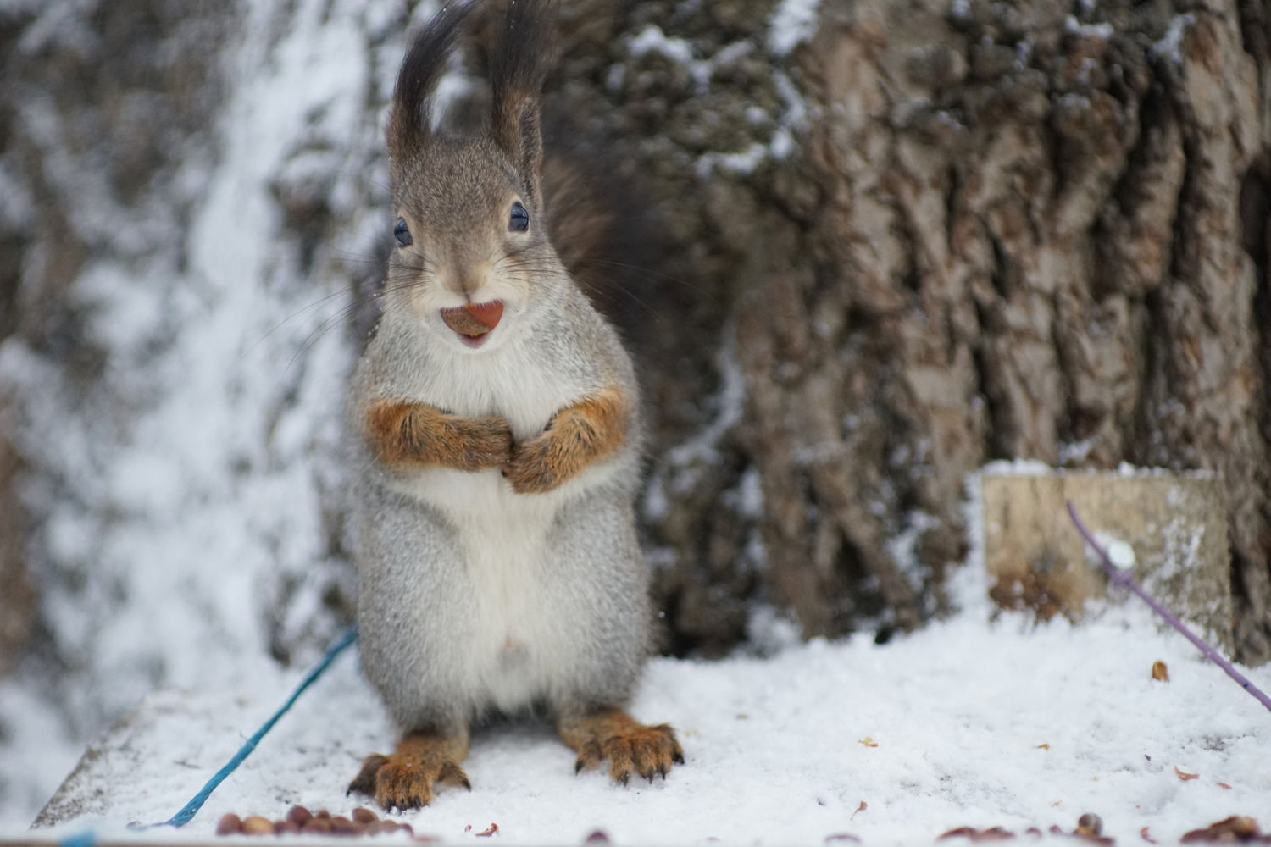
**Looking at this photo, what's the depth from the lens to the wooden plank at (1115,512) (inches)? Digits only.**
27.6

